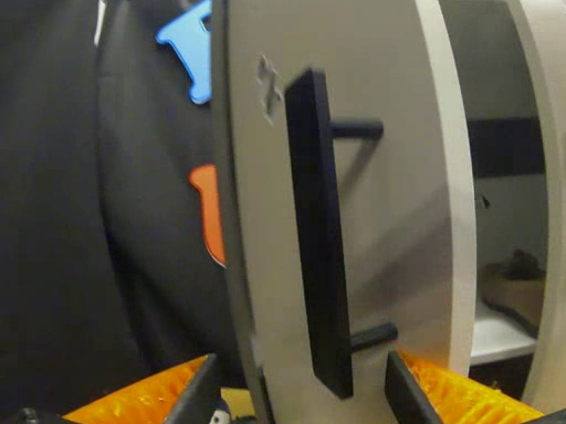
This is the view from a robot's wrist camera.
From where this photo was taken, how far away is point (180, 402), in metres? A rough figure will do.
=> Looks like 0.10 metres.
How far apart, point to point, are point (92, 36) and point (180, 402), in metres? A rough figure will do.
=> 0.86 metres or so.
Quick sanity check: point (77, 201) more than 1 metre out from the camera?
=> no
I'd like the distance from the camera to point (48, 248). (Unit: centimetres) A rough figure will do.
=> Depth: 54 centimetres.
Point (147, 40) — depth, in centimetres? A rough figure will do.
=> Maybe 71 centimetres.
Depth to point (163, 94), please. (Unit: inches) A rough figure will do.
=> 28 inches or so.
